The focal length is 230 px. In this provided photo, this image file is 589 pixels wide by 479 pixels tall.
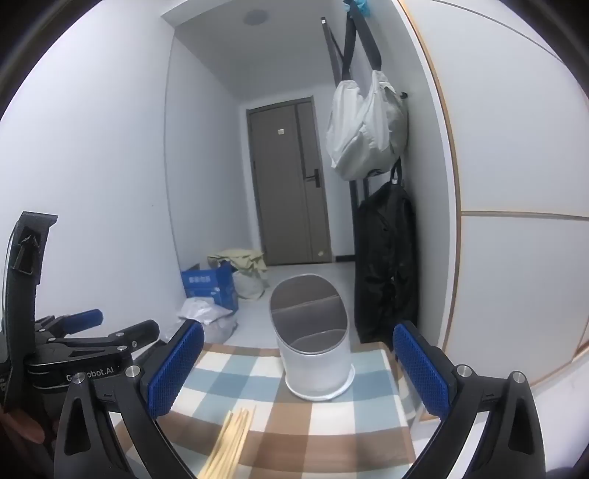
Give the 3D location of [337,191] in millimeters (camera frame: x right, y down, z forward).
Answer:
(421, -715, 2469)

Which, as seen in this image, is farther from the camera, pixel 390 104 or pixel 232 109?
pixel 232 109

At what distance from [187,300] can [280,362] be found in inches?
45.04

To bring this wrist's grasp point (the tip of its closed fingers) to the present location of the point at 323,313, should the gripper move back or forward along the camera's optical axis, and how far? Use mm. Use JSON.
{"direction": "forward", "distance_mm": 207}

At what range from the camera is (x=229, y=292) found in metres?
1.508

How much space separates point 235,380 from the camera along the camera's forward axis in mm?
361

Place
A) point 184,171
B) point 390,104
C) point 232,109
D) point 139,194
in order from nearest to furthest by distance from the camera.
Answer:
point 390,104, point 139,194, point 184,171, point 232,109

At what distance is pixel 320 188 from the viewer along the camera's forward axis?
2.500 m

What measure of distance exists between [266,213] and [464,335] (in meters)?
2.544

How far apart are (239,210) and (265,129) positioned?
1062 millimetres

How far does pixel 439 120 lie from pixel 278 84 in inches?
109.61

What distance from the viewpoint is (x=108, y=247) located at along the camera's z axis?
82.5 cm

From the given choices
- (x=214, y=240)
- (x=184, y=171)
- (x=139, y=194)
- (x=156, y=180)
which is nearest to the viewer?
(x=139, y=194)

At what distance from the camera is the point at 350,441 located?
0.213 metres

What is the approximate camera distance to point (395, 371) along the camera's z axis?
1.127ft

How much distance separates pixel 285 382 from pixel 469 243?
412mm

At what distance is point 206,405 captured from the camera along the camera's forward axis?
0.958 ft

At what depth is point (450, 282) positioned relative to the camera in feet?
1.149

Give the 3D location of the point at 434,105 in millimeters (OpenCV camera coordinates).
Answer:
(235, -261, 279)

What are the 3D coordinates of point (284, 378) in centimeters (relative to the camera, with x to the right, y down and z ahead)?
(-2.9, 22.0, 36.3)

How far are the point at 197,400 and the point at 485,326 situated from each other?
0.585m

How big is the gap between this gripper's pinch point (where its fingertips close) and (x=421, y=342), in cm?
6.9

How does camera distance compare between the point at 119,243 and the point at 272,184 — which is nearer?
the point at 119,243

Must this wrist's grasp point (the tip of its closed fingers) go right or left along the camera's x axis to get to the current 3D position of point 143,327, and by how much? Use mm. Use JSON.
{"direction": "left", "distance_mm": 123}

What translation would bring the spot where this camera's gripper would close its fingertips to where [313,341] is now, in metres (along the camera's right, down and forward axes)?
(0.017, 0.082, 0.168)

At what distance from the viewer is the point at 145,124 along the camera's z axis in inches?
39.53

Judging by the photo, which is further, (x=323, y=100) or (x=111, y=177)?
(x=323, y=100)
